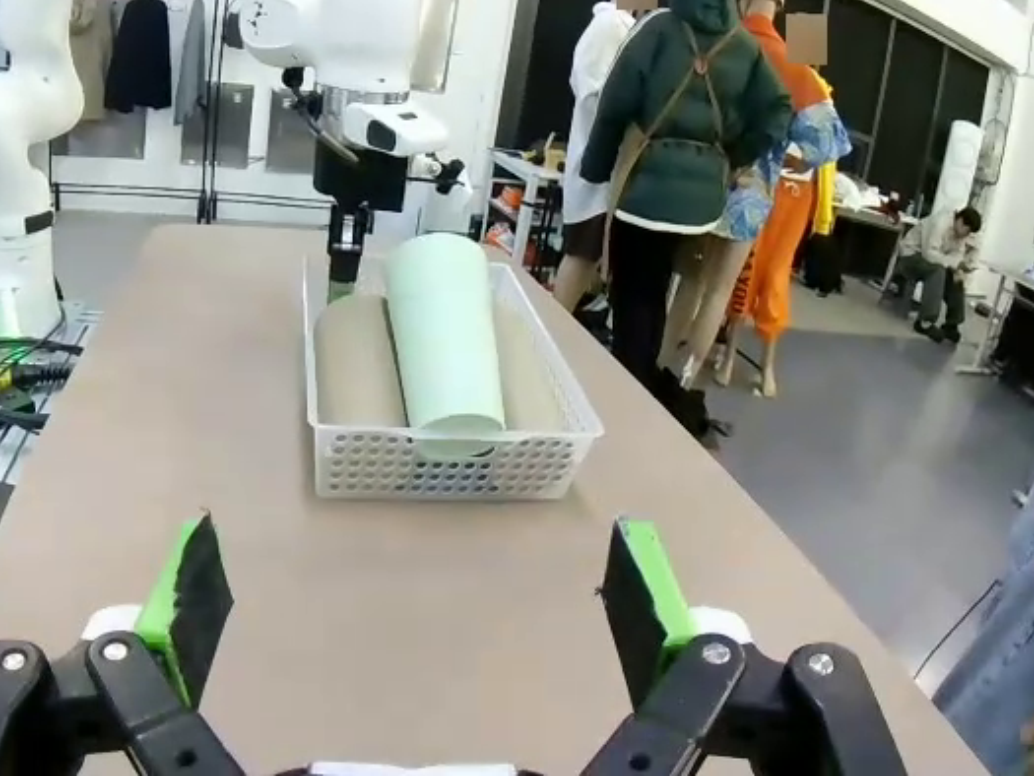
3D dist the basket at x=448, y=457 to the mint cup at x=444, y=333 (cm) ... 8.8
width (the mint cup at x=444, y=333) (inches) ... 3.0
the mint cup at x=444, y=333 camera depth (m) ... 0.508
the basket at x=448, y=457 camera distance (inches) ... 19.4
